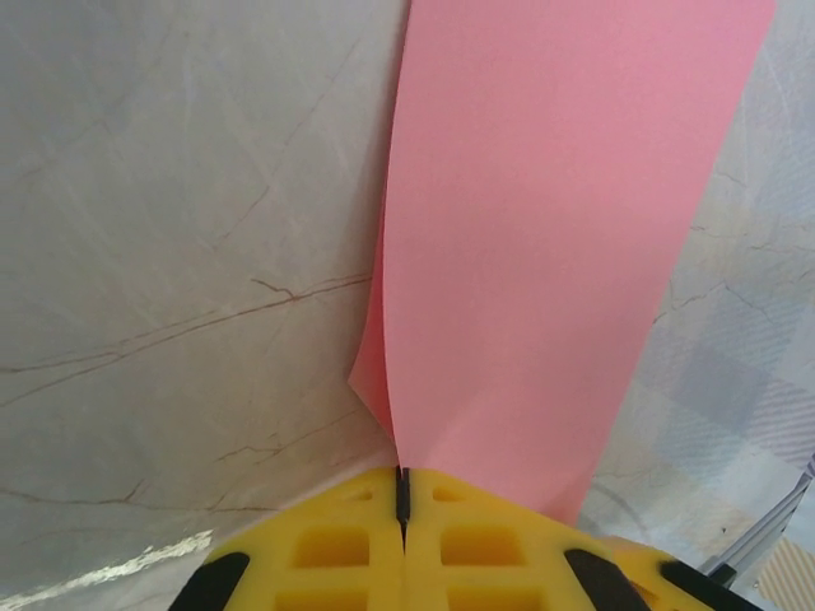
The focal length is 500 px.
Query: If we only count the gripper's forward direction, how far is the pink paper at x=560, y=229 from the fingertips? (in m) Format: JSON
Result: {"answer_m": 0.039}
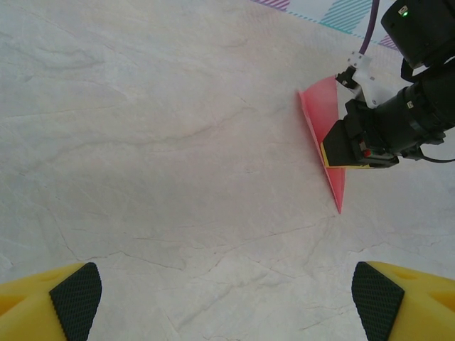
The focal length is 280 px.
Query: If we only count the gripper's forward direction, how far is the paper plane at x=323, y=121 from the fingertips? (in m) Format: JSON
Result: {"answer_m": 0.328}
